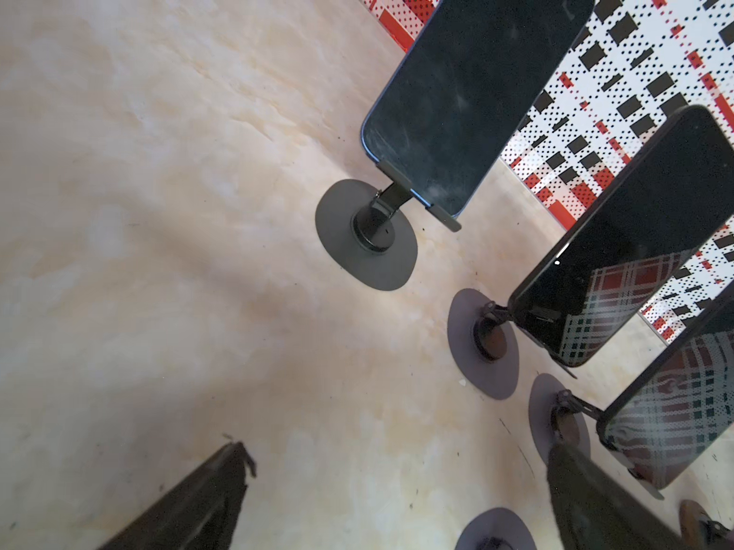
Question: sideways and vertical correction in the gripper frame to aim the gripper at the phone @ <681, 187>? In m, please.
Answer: right: 0.17 m; up: 0.05 m

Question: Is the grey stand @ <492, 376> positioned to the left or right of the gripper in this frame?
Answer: right

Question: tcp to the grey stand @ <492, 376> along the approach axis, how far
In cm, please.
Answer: approx. 13 cm

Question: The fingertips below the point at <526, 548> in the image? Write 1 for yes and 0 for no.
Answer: 0

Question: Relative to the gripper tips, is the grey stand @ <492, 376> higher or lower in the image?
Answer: higher

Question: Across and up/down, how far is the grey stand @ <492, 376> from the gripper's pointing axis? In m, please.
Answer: right: 0.08 m; down: 0.09 m

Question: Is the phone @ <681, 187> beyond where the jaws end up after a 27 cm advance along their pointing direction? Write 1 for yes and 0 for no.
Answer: 0

